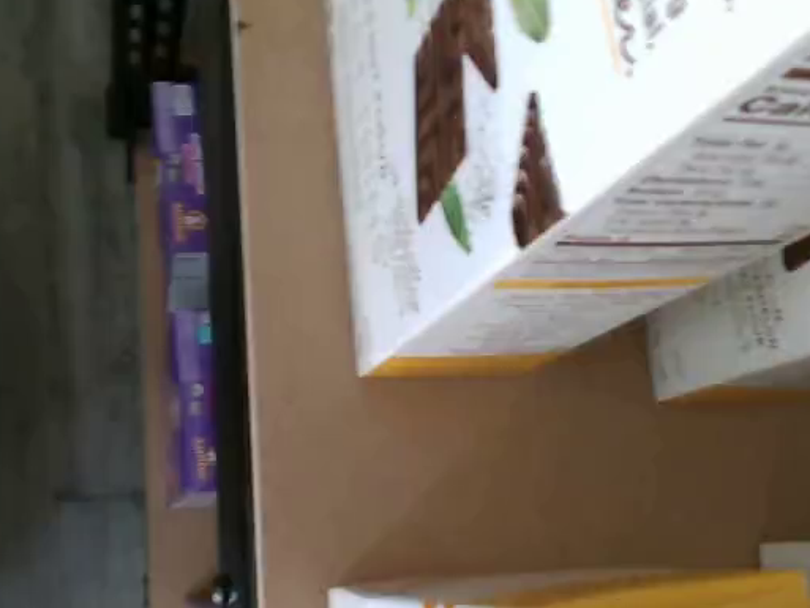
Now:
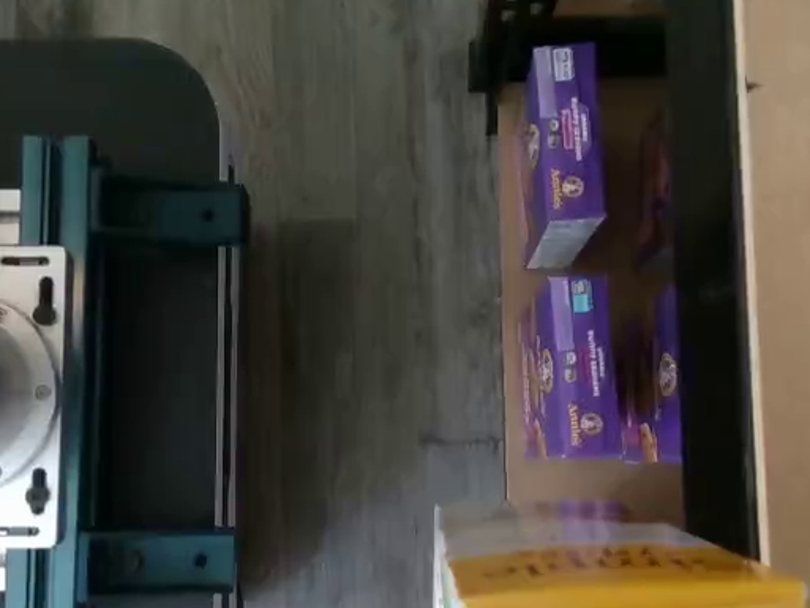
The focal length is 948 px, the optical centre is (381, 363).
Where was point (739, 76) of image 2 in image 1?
[232, 23]
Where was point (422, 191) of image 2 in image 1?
[57, 235]
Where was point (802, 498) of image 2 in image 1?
[295, 426]
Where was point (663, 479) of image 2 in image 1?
hidden
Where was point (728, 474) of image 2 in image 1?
[241, 418]
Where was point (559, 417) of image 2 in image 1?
[185, 451]
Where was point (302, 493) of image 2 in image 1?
out of view
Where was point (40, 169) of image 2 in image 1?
out of view
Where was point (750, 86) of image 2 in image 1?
[241, 27]
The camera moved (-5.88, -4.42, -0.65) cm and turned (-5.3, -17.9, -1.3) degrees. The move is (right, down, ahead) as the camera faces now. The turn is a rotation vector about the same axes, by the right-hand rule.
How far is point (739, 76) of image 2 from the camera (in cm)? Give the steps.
Match in image 1: (232, 23)
Lens distortion: small
Corrected for the turn = (232, 23) rotated by (5.3, 17.9, 1.3) degrees = (540, -81)
Parallax in x = 540 − 739 = -199 px
Pixels from centre = 540 − 381 = 159 px
Depth = (focal length × move right − pixels from centre × move ahead) ÷ parallax = (948 × (-5.88) − 159 × (-0.65)) ÷ (-199) = (-5574.24 − (-103.35)) ÷ (-199) = -5470.89 ÷ (-199) = 27.5 cm
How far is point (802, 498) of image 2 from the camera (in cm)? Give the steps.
Match in image 1: (295, 426)
Lens distortion: small
Corrected for the turn = (295, 426) rotated by (5.3, 17.9, 1.3) degrees = (595, 339)
Parallax in x = 595 − 802 = -207 px
Pixels from centre = 595 − 381 = 214 px
Depth = (focal length × move right − pixels from centre × move ahead) ÷ parallax = (948 × (-5.88) − 214 × (-0.65)) ÷ (-207) = (-5574.24 − (-139.1)) ÷ (-207) = -5435.14 ÷ (-207) = 26.3 cm
